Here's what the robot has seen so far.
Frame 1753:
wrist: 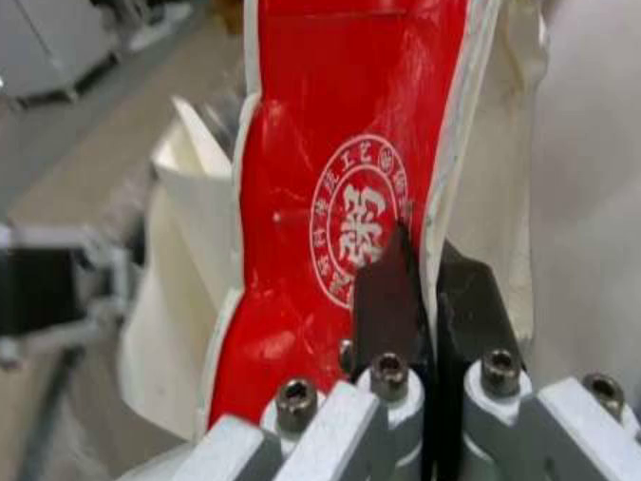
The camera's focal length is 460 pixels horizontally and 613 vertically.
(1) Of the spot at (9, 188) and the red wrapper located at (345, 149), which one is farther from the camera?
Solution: the spot at (9, 188)
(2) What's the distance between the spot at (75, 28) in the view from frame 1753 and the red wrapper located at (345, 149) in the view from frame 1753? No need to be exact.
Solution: 254 centimeters
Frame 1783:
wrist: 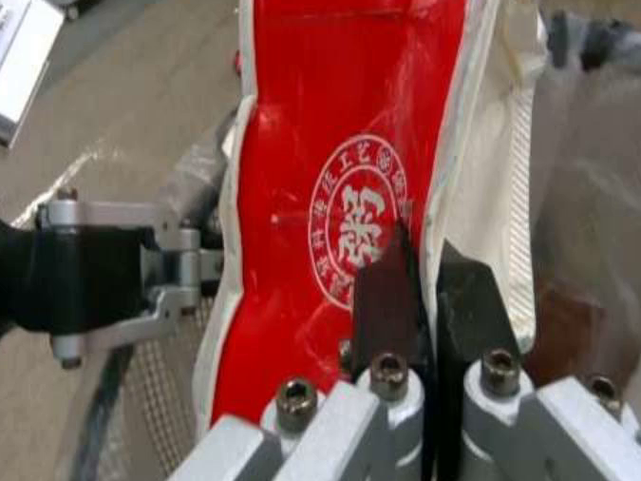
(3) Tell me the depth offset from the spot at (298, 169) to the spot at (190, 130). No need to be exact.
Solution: 106 centimeters
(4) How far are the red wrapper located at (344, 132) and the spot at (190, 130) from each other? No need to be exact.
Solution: 113 centimeters
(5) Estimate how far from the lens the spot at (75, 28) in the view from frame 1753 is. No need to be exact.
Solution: 230 centimeters
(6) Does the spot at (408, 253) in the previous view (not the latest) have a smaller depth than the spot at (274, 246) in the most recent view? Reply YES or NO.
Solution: YES
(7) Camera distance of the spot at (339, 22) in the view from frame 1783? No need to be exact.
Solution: 14 centimeters
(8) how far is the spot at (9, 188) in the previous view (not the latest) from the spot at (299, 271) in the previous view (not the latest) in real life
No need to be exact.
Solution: 205 centimeters
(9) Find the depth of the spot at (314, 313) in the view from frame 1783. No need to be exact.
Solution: 14 centimeters
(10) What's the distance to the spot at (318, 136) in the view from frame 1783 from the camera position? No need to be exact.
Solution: 15 centimeters
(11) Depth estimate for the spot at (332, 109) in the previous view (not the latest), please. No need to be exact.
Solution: 14 centimeters
